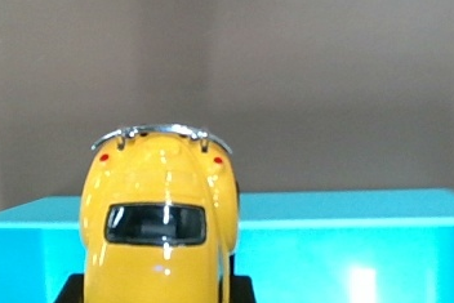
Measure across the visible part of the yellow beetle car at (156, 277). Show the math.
Physical size ≈ 4.1 cm
Endpoints: (85, 277), (228, 277)
Size in pixels = 228 - 85 = 143 px
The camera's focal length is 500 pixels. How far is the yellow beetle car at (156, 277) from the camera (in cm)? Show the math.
Distance from the camera = focal length × physical size / size in pixels = 500 × 4.1 / 143 = 14.3 cm
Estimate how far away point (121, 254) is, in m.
0.135
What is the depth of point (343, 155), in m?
0.339
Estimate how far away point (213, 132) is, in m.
0.351
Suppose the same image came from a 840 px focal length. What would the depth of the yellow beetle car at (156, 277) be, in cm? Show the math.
Distance from the camera = focal length × physical size / size in pixels = 840 × 4.1 / 143 = 24.1 cm
